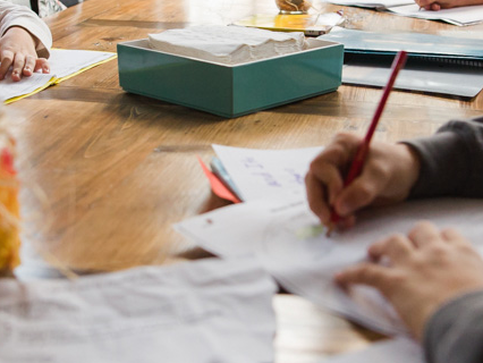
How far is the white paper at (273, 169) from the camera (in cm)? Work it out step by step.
Edge pixels: (212, 147), (320, 149)
True span ~ 11.0 cm
Span in the image = sqrt((320 - 212)**2 + (149 - 147)**2) = 108 px
Focal length ~ 760 px
Depth = focal length * true span / span in the image = 760 * 11.0 / 108 = 77.4 cm
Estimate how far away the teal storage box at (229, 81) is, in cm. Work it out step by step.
Edge pixels: (118, 78), (342, 78)
True span ~ 29.5 cm
Span in the image = 342 - 118 = 224 px
Depth = focal length * true span / span in the image = 760 * 29.5 / 224 = 100.1 cm
